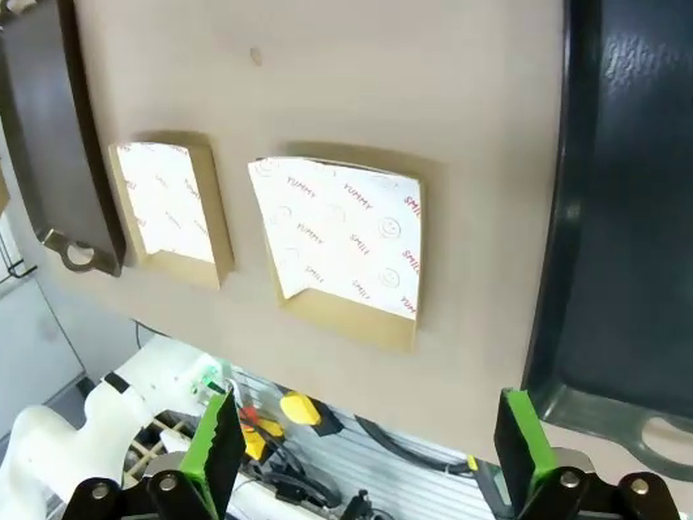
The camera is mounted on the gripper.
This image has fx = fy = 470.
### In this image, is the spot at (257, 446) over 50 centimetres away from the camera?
yes

